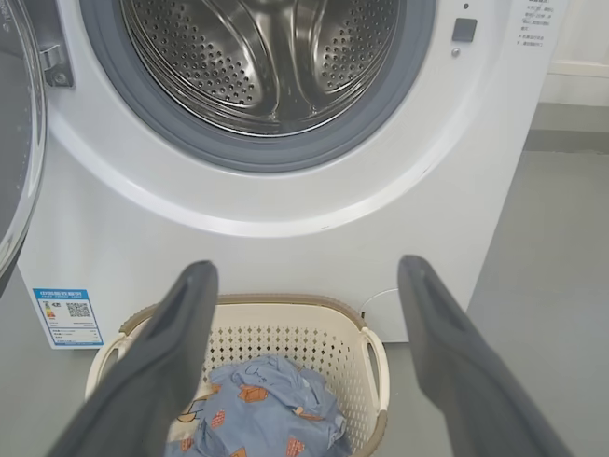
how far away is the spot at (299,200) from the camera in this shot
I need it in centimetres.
52.8 centimeters.

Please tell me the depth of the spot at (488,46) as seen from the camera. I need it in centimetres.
43.0 centimeters.

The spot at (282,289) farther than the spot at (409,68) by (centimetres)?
13.9 centimeters.

